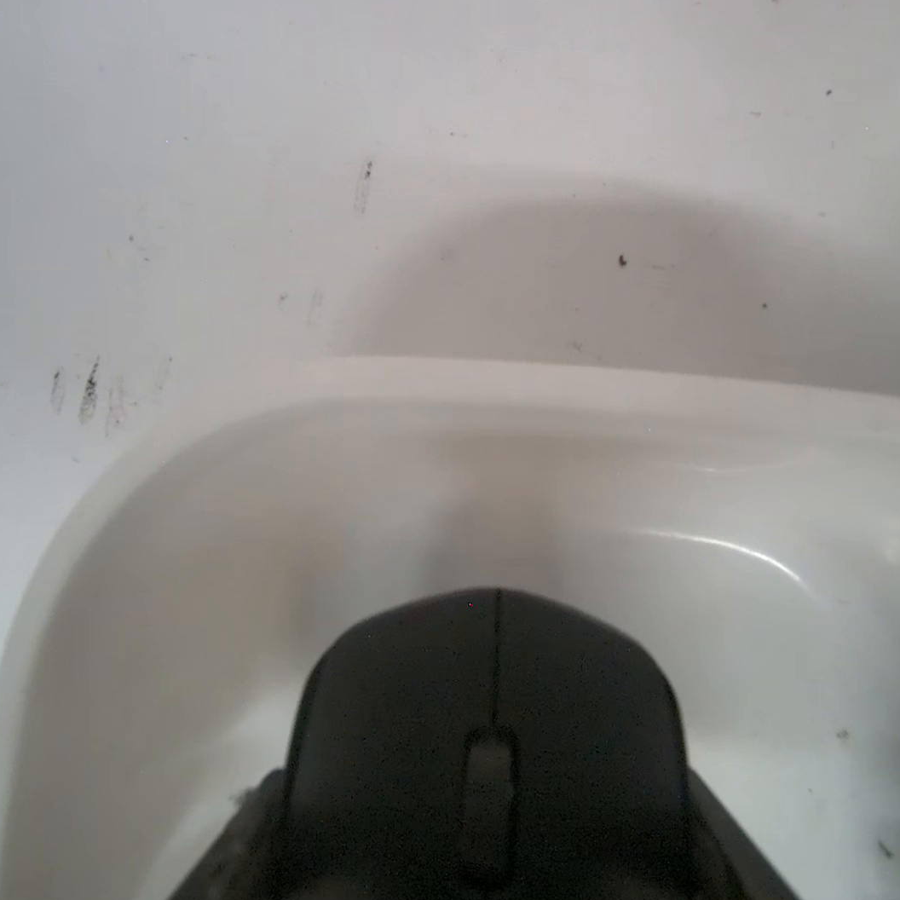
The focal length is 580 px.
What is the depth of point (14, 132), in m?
0.164
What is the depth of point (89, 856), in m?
0.082
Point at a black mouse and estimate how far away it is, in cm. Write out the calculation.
Position in the image: (550, 813)
Opposite edges: (283, 791), (688, 789)
Size in the image = sqrt((688 - 283)**2 + (791 - 789)**2) = 405 px
Actual size ~ 5.4 cm
Distance = focal length * actual size / size in the image = 580 * 5.4 / 405 = 7.7 cm
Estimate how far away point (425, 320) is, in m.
0.148
